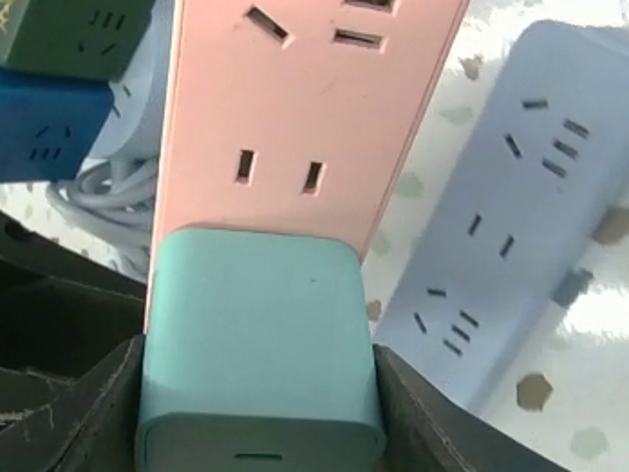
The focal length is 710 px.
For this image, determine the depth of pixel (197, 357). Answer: 11.7 cm.
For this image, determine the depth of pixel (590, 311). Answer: 24.1 cm.
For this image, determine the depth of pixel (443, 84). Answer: 26.3 cm.
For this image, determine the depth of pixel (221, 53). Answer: 11.7 cm.
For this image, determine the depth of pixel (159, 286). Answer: 13.0 cm.
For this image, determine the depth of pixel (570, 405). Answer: 25.1 cm.
